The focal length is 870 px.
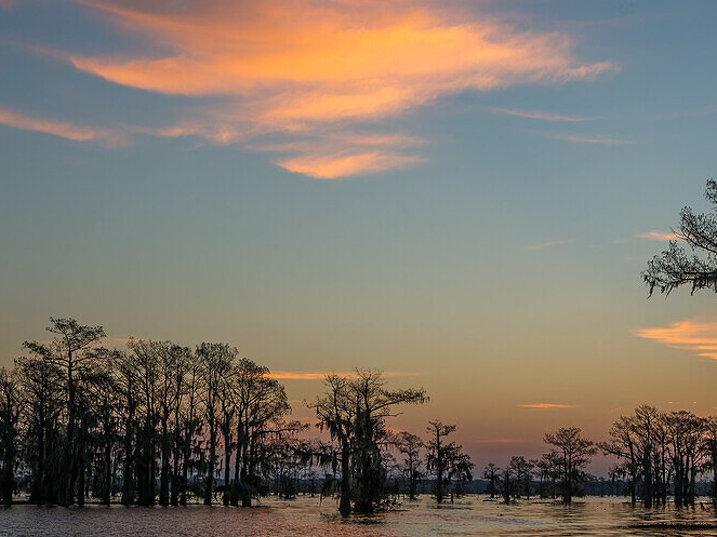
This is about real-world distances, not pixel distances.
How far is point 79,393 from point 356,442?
95.3 feet

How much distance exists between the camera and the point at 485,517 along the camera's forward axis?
2818 inches

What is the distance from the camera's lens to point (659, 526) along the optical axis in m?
57.1

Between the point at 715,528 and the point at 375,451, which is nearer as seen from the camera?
the point at 715,528

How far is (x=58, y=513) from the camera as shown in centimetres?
6631

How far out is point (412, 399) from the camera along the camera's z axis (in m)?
72.4

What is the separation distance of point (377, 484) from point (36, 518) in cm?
2569

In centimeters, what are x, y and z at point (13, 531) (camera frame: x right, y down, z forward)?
(-1733, 1327, 4433)

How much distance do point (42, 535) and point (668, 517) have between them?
54783mm

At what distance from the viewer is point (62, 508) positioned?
7759 centimetres

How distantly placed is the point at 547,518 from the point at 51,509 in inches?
1656

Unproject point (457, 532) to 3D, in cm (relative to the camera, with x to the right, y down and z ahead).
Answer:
(574, 1520, 4912)

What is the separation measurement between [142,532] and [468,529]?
18932 mm

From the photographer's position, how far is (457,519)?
220 ft

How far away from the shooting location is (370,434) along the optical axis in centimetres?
6627

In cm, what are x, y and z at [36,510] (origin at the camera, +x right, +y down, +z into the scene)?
(-2615, 1976, 7157)

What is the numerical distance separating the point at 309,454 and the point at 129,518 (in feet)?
66.8

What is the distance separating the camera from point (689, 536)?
45585 millimetres

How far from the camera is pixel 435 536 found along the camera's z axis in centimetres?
4481
